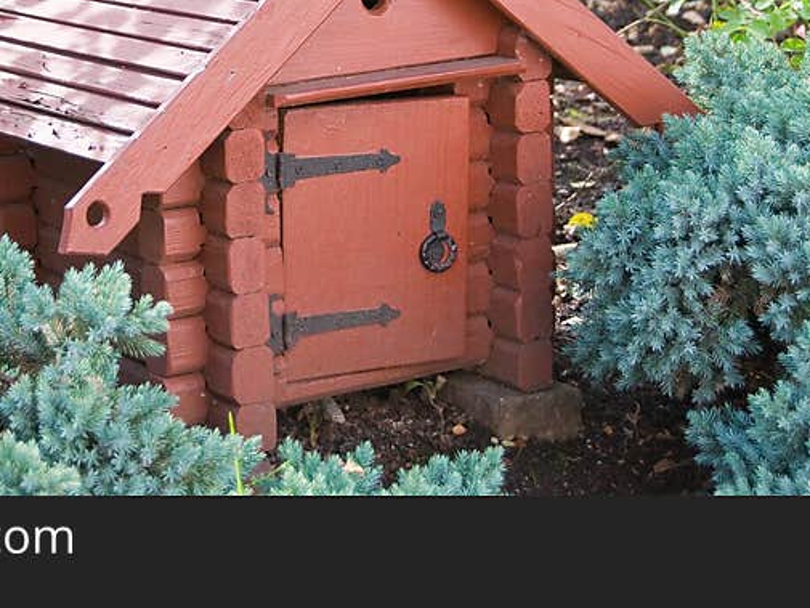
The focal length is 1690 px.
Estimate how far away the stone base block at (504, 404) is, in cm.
391.4
